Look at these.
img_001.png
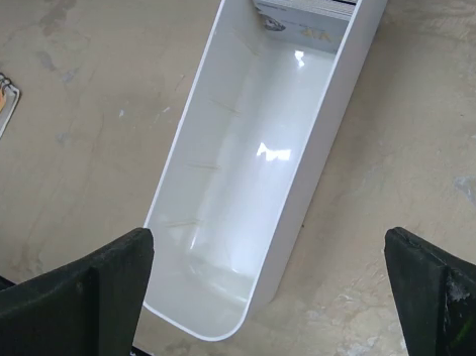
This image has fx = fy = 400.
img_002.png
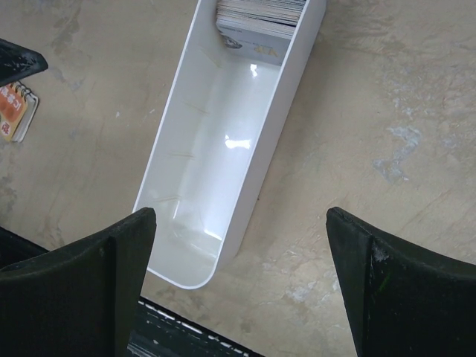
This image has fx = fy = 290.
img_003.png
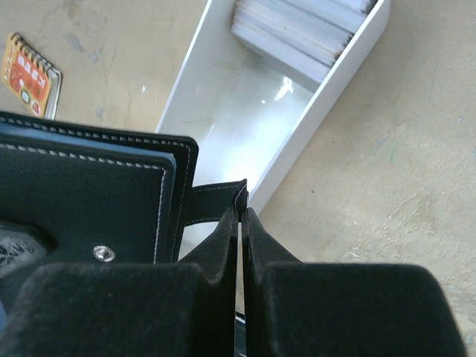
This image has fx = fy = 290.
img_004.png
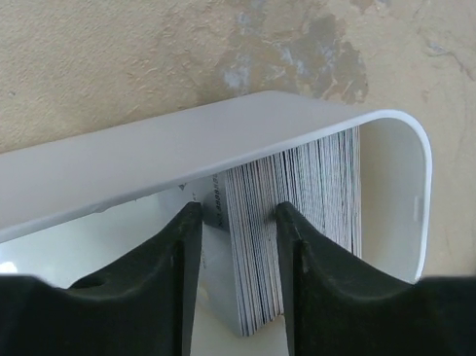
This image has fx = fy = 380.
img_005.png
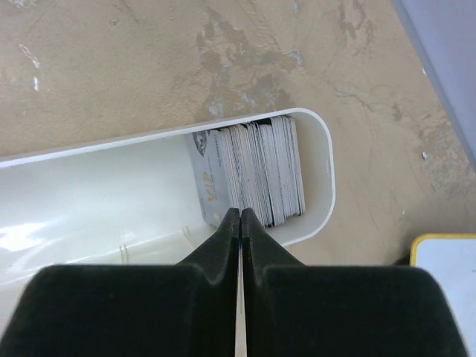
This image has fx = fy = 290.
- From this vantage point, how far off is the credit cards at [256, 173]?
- Depth: 23.1 centimetres.
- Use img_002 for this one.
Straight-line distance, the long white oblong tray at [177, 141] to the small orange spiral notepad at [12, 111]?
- ~30.9 centimetres
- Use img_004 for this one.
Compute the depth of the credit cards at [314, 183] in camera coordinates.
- The credit cards at [314, 183] sits about 15.0 centimetres away.
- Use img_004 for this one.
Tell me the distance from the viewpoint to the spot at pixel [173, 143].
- 12.8 centimetres or so.
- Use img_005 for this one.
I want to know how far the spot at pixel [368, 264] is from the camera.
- 38.8 centimetres, roughly.
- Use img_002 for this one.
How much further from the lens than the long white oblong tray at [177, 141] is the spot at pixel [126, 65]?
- Around 6.9 centimetres, I think.
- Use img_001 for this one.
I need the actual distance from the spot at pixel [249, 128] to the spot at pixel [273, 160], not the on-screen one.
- Around 3.9 centimetres.
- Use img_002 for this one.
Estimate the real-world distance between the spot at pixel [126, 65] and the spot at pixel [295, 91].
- roughly 23.2 centimetres
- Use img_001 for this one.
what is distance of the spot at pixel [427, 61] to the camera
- About 31.0 centimetres from the camera.
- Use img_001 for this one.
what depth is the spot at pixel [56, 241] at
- Roughly 45.5 centimetres.
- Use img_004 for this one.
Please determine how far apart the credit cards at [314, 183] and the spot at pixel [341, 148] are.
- About 1.8 centimetres apart.
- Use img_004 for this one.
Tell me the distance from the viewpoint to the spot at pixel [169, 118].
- Roughly 16.2 centimetres from the viewpoint.
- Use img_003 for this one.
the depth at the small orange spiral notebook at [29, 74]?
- It's 40.6 centimetres away.
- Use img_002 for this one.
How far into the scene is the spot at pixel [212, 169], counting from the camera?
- 35.4 centimetres.
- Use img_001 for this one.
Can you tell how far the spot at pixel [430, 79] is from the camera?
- I'd say 30.9 centimetres.
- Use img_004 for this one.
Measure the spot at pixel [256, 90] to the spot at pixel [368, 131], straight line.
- Roughly 6.3 centimetres in a straight line.
